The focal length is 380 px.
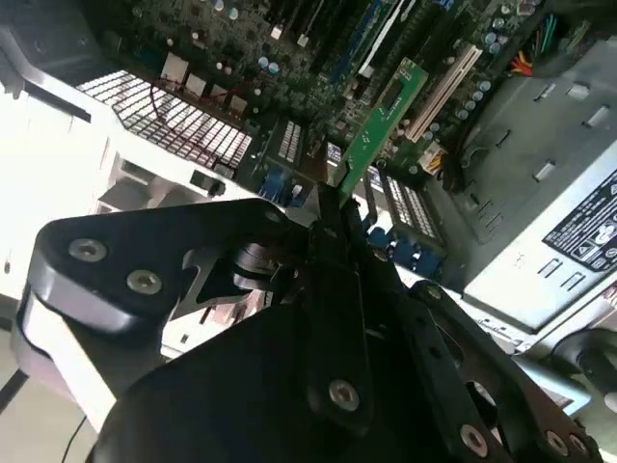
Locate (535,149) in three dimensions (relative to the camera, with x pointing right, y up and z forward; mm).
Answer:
(149, 51, 246)

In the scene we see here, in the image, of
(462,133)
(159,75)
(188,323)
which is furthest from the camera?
(188,323)

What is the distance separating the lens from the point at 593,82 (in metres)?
0.226

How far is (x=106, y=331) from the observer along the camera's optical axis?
7.0 centimetres

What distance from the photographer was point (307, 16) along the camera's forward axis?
29.6 cm

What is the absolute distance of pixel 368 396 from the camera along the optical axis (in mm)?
67

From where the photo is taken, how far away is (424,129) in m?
0.327

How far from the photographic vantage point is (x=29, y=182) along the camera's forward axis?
411mm

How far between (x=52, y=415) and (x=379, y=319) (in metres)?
1.741

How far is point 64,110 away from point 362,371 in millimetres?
224

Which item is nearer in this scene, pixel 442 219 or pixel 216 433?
pixel 216 433

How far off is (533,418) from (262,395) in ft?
0.208

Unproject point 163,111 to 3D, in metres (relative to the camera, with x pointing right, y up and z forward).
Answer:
(-0.103, 0.084, 0.272)

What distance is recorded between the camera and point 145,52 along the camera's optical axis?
1.042ft

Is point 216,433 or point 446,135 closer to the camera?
point 216,433

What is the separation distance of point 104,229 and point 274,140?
0.685 feet

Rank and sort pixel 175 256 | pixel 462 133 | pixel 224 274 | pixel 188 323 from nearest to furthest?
pixel 175 256, pixel 224 274, pixel 462 133, pixel 188 323

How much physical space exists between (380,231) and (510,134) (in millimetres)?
124

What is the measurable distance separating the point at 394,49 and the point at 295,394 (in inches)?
11.92

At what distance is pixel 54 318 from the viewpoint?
0.071 meters

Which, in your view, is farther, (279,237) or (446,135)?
(446,135)

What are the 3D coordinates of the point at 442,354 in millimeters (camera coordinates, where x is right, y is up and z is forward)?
(31, -28, 86)

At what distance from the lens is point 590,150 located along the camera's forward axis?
8.12 inches
